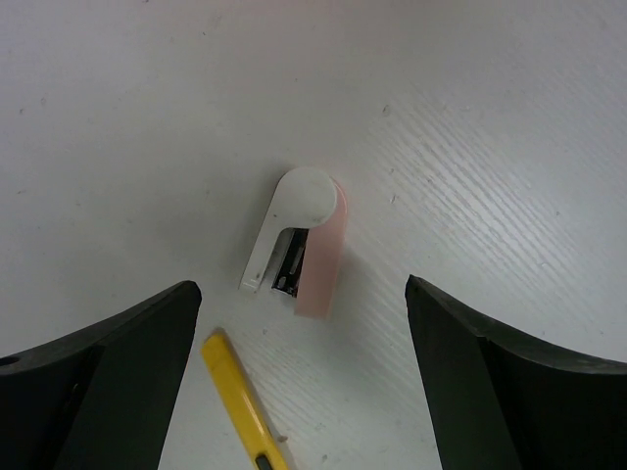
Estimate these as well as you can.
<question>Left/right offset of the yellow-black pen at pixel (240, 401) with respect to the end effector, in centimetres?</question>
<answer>Left: 3.2 cm</answer>
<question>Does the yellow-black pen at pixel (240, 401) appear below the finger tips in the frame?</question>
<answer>Yes</answer>
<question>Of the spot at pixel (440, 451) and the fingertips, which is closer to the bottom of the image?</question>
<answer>The spot at pixel (440, 451)</answer>
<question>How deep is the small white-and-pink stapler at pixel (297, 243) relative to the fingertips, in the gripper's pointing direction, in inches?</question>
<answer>1.0 in</answer>
